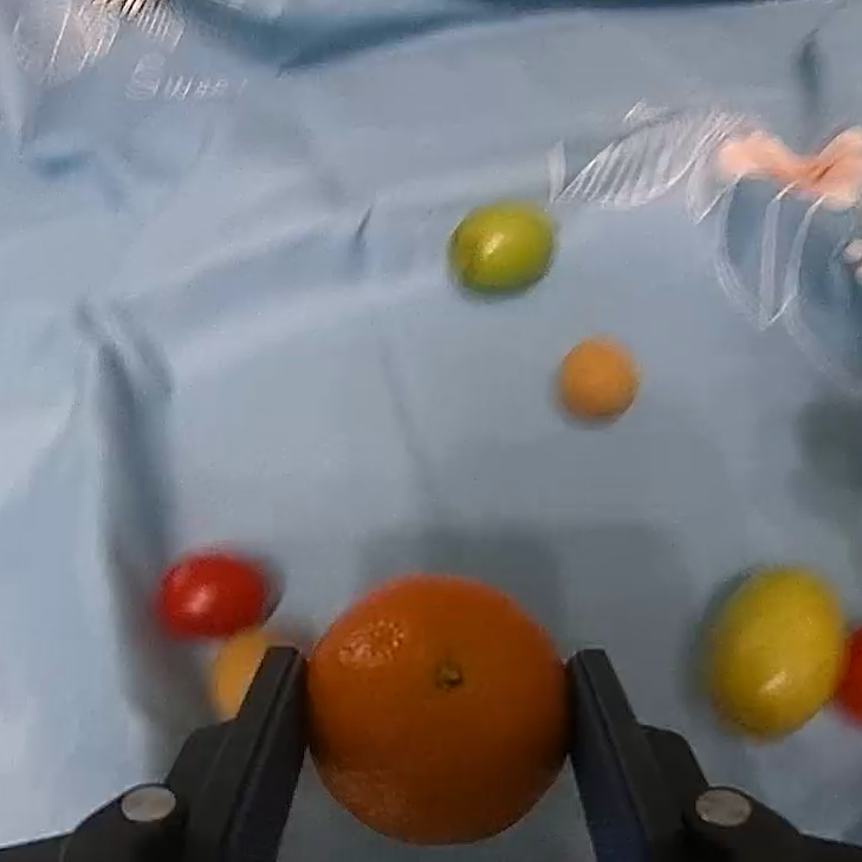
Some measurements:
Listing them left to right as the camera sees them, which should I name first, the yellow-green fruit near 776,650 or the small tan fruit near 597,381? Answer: The small tan fruit
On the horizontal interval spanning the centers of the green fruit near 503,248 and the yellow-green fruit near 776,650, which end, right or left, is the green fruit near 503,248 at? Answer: Left
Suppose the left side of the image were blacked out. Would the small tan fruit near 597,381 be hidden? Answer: No
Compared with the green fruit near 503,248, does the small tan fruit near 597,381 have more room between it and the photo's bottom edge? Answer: No
